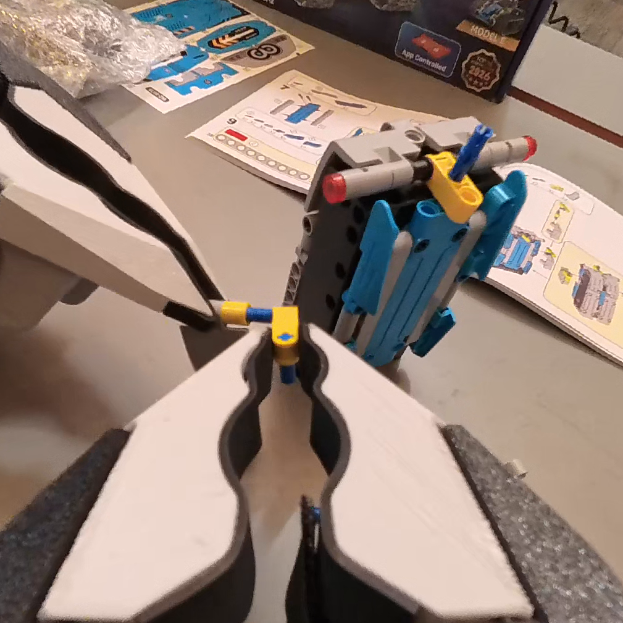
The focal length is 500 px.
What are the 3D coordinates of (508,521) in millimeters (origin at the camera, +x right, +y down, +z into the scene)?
(30, 33, 73)

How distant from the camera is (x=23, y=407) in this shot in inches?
7.90

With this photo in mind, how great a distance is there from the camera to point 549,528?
7.2 cm

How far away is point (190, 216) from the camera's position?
0.297m

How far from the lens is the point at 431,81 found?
0.456m

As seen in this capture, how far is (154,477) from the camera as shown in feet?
0.260

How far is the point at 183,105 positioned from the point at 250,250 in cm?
14.7

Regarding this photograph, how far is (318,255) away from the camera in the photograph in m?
0.188

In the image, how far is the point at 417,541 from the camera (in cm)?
6.9

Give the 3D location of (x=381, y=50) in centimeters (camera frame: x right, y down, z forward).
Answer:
(5.9, -21.5, 46.9)

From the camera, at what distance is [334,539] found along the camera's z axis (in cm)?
6.9

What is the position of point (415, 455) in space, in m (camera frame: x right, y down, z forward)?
(0.018, 0.027, 0.086)

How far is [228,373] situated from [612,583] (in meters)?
0.078

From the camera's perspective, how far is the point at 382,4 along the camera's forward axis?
1.462 feet
